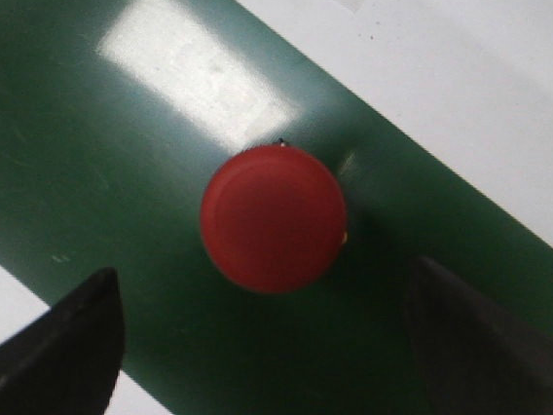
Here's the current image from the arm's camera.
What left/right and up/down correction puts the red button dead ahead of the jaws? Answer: right by 1 mm, up by 11 mm
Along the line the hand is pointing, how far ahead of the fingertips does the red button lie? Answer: 26 mm
